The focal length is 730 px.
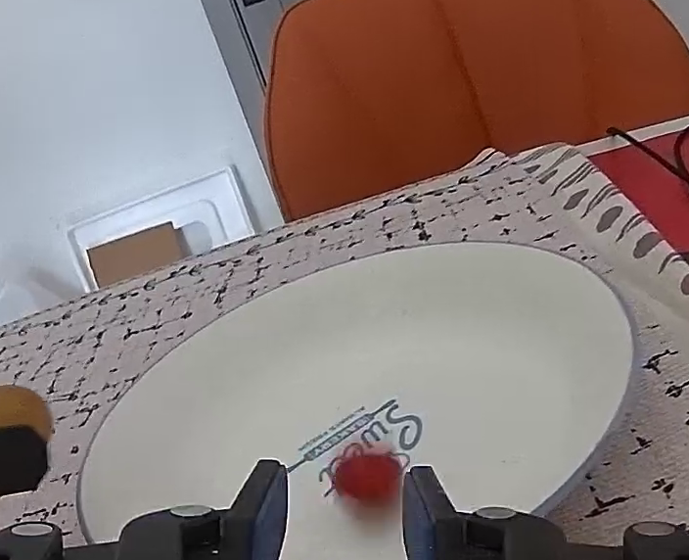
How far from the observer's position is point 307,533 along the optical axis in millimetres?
232

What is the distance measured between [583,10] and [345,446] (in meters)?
0.629

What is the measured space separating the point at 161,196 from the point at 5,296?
1.517ft

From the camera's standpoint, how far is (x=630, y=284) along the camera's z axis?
0.308m

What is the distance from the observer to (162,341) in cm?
42.3

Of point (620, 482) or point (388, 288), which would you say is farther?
point (388, 288)

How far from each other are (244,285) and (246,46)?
1275mm

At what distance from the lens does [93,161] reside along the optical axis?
1.695 metres

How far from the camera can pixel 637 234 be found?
32.7 cm

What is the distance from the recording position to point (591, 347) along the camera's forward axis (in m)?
0.237

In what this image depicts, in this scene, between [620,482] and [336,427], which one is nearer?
[620,482]

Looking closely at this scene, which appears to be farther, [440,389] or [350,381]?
[350,381]

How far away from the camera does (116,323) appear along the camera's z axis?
1.537 ft

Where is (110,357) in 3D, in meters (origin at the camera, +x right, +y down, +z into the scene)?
(-0.142, 0.047, 0.427)

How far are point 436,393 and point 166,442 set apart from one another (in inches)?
4.29

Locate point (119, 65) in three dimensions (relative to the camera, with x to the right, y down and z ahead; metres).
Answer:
(-0.525, -0.508, 1.611)

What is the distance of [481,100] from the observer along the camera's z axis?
77.0 cm

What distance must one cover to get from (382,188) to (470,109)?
14.1 centimetres

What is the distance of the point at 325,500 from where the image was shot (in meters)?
0.246

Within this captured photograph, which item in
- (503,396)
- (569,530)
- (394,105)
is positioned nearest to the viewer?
(569,530)

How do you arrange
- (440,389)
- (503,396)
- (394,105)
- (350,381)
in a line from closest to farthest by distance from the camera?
(503,396) → (440,389) → (350,381) → (394,105)

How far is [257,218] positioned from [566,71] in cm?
111.8

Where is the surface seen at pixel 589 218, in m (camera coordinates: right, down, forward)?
(0.130, -0.033, 0.372)
